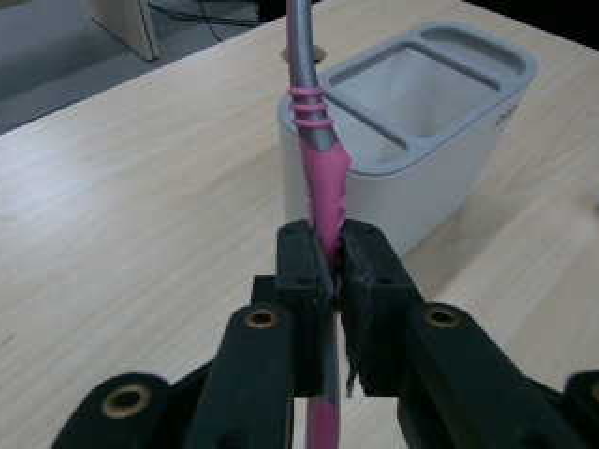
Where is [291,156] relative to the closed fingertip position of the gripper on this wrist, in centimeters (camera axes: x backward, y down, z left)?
(-9.2, -4.2, 1.2)

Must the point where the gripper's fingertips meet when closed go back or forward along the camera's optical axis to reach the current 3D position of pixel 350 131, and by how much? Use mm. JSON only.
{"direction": "forward", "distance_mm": 102}

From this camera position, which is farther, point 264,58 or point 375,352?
point 264,58

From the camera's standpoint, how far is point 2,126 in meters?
1.377

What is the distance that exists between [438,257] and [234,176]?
169 millimetres

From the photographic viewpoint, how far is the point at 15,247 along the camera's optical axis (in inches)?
11.12

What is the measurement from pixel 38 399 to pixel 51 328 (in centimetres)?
4.2

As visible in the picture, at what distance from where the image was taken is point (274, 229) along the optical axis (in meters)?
0.298

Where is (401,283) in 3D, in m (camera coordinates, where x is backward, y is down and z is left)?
(-0.077, 0.011, -0.019)

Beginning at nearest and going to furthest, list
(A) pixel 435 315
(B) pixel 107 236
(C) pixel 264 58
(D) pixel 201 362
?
(A) pixel 435 315
(D) pixel 201 362
(B) pixel 107 236
(C) pixel 264 58

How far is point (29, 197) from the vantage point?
313mm

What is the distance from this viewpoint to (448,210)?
0.287 metres

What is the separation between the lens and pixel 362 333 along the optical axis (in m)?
0.078

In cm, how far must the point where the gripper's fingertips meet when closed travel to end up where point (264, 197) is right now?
20.9

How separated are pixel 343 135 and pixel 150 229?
0.161 metres

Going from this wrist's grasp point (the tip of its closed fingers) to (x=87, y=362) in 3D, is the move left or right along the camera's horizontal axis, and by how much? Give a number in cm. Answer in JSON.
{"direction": "left", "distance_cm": 13.1}

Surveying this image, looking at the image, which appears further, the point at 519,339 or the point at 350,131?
the point at 519,339

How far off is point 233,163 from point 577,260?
269 mm

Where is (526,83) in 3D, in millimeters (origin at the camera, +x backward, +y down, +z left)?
(-220, -77, -123)

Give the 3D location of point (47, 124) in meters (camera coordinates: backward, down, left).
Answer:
(-0.371, -0.093, 0.234)

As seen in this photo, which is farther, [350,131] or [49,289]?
[49,289]

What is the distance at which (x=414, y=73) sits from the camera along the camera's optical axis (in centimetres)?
26.4

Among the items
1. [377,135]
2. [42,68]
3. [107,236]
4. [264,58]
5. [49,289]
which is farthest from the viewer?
[42,68]

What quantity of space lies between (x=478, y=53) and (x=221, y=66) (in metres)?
0.276

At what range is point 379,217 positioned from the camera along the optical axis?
203mm

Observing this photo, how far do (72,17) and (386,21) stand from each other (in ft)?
6.323

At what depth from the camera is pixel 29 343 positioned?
23.9 cm
